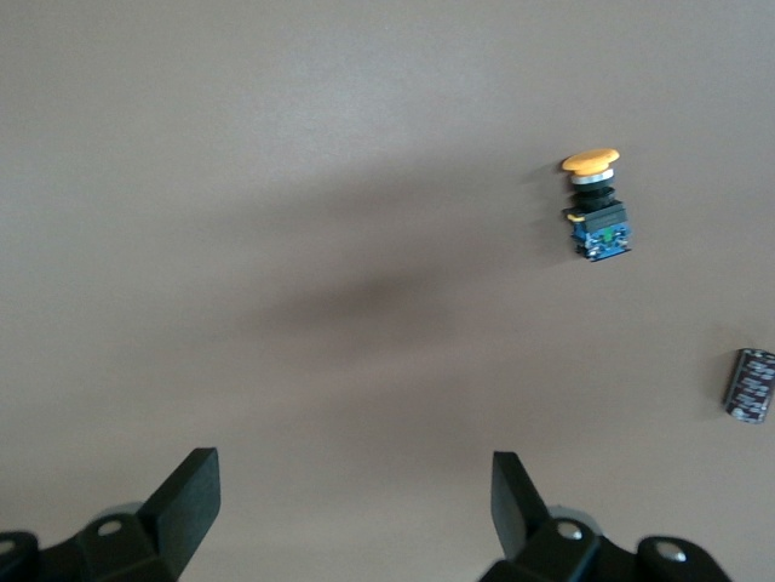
Q: which way from the orange-capped button at (x=596, y=206) are the jaws in the image, right or left?
A: left
Q: The direction from the black cylinder at (x=751, y=383) to the orange-capped button at (x=596, y=206) in the image: down or up?
A: up
Q: The black cylinder at (x=751, y=383) stays where it is. Does the orange-capped button at (x=596, y=206) need to be moved left or right to reach it?
A: right
